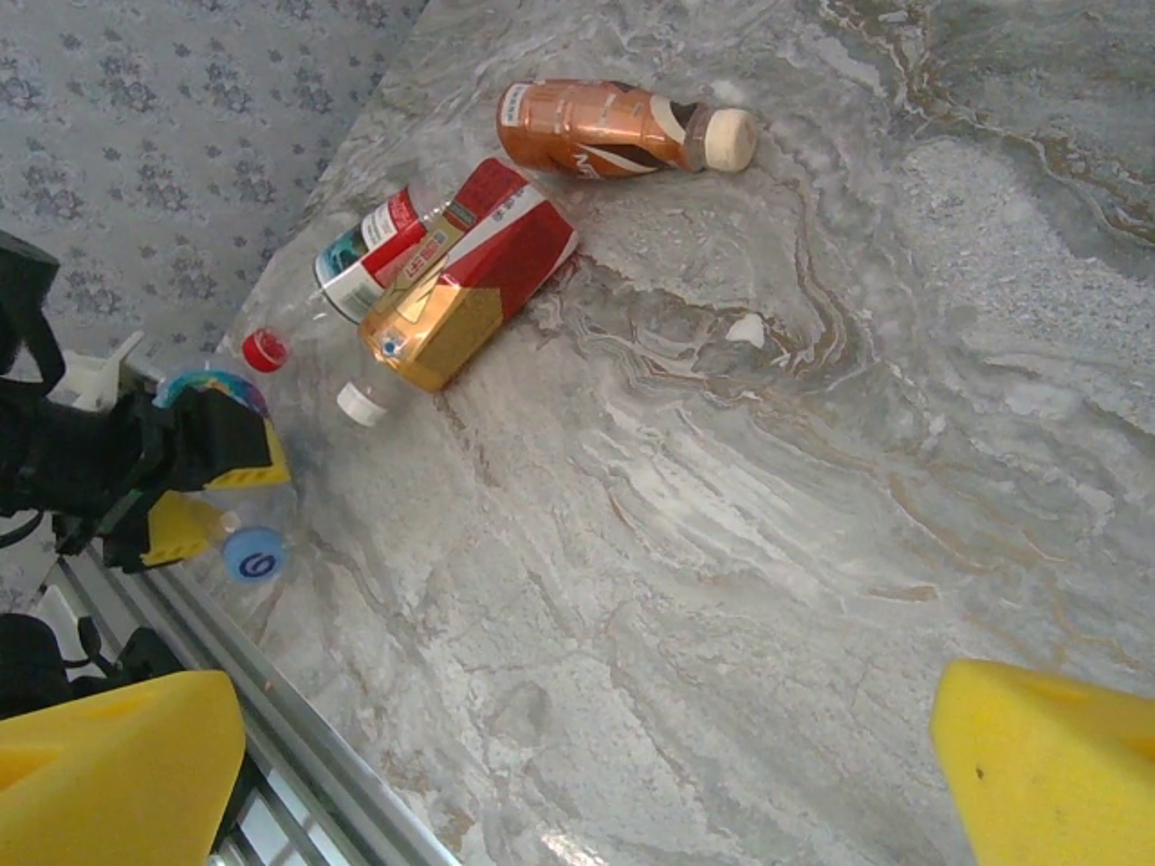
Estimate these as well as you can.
Q1. Which side of the orange-brown bottle at [571, 127] is the blue cap at [255, 549] not on, left or right?
A. left B. right
A1. B

Q2. If this photo were flipped horizontally, which side would the blue cap at [255, 549] be on, left or right?
A. right B. left
A2. A

Q3. Once the picture is rotated 180 degrees, which would have the smaller top-origin y pixel value, the orange-brown bottle at [571, 127] or the blue cap at [255, 549]?
A. the blue cap B. the orange-brown bottle
A3. A

